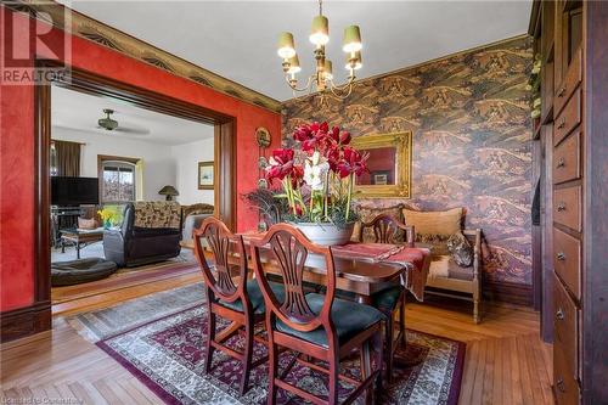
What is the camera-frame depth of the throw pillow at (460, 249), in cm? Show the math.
Edge pixels: (460, 231), (460, 266)
Actual size parallel to the image plane ≈ 32.4 cm
Apparent size = 266 − 231 = 35 px
Focal length ≈ 290 px
Distance from the camera = focal length × actual size / apparent size = 290 × 32.4 / 35 = 268.5 cm
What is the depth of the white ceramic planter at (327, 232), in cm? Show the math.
Edge pixels: (293, 224), (353, 226)
Actual size parallel to the image plane ≈ 36.7 cm
Apparent size = √((353 − 293)² + (226 − 224)²) = 60 px
Distance from the camera = focal length × actual size / apparent size = 290 × 36.7 / 60 = 177.4 cm
